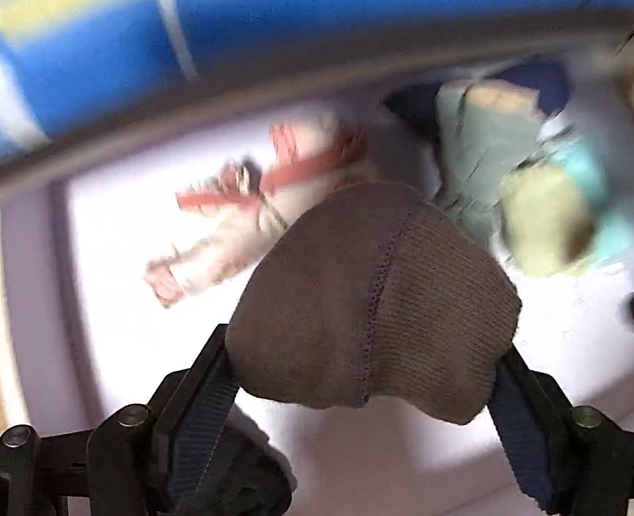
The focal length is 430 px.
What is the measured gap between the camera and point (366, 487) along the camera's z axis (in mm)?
247

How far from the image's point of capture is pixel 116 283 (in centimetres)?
27.7

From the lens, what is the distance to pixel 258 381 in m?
0.111

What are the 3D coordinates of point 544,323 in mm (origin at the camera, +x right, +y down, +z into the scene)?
(155, 49, 263)

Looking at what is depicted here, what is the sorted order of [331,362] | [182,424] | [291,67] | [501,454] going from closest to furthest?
[182,424], [331,362], [291,67], [501,454]

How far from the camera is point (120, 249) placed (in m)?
0.281

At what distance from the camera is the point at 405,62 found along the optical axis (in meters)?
0.212

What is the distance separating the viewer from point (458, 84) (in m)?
0.235

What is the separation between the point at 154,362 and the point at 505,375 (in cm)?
23.5

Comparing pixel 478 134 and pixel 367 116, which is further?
pixel 367 116

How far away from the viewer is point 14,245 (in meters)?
0.208

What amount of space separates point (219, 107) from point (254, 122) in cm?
9.2

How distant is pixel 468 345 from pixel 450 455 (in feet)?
0.611

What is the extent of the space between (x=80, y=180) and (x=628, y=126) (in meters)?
0.410

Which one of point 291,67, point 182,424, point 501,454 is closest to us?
point 182,424

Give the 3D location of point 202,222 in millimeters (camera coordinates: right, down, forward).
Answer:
(-78, -23, 283)

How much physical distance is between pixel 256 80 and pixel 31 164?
13.9 cm

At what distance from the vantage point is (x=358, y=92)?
0.300m

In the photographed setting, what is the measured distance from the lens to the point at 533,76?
259 mm

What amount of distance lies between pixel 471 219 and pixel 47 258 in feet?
0.905

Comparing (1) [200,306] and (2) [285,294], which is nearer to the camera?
(2) [285,294]

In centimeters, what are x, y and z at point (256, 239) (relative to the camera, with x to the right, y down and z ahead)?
(-3.5, -1.0, 24.3)

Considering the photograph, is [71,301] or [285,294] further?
[71,301]
